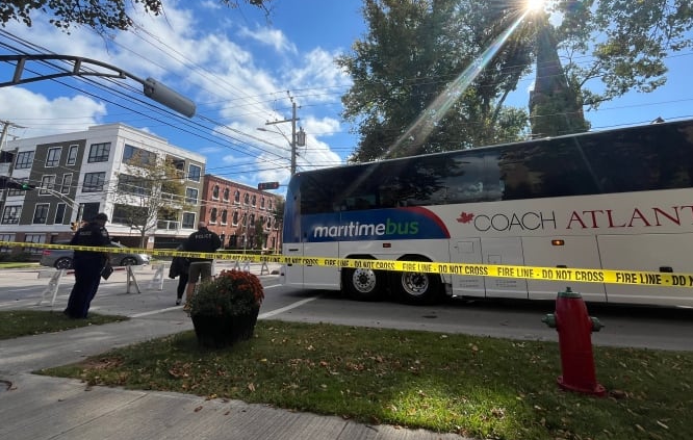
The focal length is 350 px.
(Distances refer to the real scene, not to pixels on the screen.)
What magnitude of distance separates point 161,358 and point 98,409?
132 centimetres

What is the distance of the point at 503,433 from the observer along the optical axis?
8.78 ft

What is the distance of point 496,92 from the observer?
1986cm

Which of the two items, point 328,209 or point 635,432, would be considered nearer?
point 635,432

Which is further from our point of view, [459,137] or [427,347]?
[459,137]

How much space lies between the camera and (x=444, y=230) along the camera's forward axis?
898 centimetres

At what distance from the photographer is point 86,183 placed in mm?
38137

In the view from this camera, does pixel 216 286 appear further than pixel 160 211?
No

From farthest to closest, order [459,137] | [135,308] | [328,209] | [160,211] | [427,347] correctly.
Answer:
1. [160,211]
2. [459,137]
3. [328,209]
4. [135,308]
5. [427,347]

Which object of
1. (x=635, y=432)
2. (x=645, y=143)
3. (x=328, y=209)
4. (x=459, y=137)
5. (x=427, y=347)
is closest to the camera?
(x=635, y=432)

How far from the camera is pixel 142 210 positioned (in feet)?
112

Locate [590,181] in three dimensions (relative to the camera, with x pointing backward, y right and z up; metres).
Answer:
(-7.76, 5.51, 0.87)

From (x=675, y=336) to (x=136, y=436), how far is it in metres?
8.12

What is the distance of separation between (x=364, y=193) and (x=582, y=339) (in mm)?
7162

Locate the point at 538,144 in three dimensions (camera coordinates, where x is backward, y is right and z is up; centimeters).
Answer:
(-833, 464, 183)

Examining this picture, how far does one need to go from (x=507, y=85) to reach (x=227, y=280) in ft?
66.4

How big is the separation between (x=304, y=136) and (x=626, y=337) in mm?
21951

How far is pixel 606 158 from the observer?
765cm

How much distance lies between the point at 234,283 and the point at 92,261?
404 cm

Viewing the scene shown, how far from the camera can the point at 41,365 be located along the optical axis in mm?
4434

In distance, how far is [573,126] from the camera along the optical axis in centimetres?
1491

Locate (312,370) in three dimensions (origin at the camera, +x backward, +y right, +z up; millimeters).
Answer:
(-4042, -380, -1723)

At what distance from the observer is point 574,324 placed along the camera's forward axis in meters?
3.55
